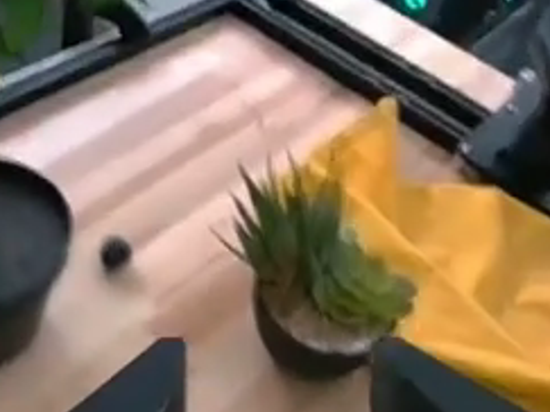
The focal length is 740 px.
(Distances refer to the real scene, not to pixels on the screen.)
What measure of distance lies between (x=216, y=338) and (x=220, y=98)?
286mm

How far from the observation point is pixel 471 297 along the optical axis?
1.937 ft

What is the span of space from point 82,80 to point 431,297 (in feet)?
1.243

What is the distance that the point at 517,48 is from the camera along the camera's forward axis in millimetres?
2420

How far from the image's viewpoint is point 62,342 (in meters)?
0.491

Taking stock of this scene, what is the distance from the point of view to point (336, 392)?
0.519 metres

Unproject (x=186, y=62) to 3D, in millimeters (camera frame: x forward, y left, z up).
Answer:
(759, 92, 147)

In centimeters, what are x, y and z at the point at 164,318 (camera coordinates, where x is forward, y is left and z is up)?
(52.8, 8.1, -8.2)

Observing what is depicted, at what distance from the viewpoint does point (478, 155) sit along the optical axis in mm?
728

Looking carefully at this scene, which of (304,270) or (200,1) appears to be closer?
(304,270)

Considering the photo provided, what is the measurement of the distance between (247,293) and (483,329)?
0.182 m

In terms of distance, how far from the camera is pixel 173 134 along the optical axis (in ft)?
2.213

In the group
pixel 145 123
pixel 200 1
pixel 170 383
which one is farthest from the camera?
pixel 200 1

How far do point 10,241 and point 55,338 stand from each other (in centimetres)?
9.0

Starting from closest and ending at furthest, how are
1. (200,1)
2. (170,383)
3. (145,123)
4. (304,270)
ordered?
(170,383)
(304,270)
(145,123)
(200,1)

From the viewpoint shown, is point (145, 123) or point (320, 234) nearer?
point (320, 234)

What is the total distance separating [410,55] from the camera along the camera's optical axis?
2.810 ft

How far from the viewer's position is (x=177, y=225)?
59.5 cm

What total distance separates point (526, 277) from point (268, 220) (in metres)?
0.275

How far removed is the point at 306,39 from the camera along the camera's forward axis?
0.822 m

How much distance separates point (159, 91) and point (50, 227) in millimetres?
292

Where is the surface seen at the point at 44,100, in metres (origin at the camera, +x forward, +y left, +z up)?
(0.664, 0.212, 0.096)
